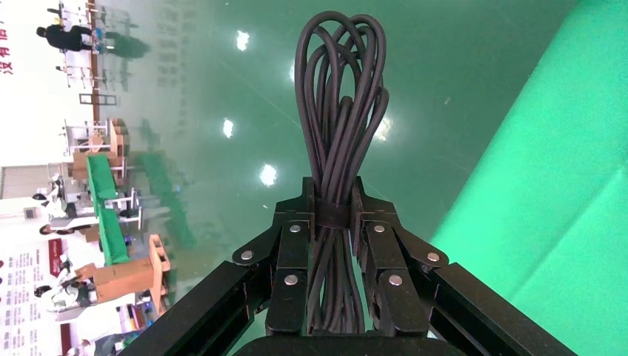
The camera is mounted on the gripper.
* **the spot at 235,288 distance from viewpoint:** 10 centimetres
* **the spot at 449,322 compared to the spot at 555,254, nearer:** The spot at 449,322
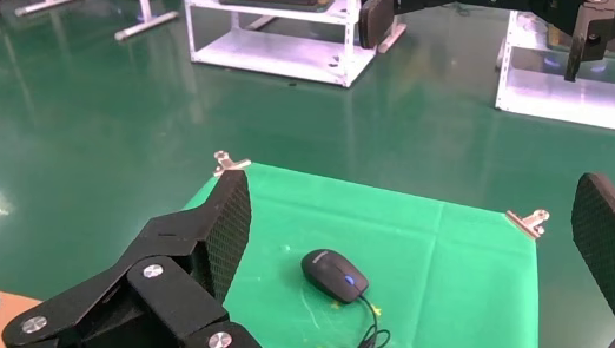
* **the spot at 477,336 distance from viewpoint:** 66 centimetres
